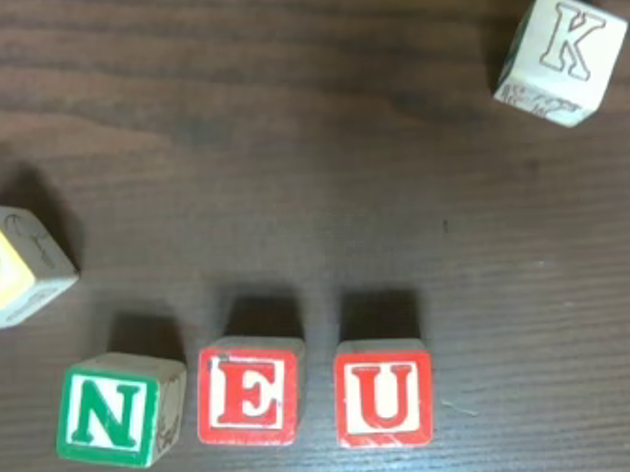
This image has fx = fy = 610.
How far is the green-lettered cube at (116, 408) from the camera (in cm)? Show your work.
Real size ≈ 3.6 cm
Edges: (63, 402), (180, 417)
Apparent size = sqrt((180 - 63)^2 + (417 - 402)^2) = 118 px
Distance = focal length * real size / apparent size = 610 * 3.6 / 118 = 18.6 cm
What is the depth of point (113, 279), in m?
0.215
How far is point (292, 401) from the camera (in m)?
0.191
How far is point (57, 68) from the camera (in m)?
0.209
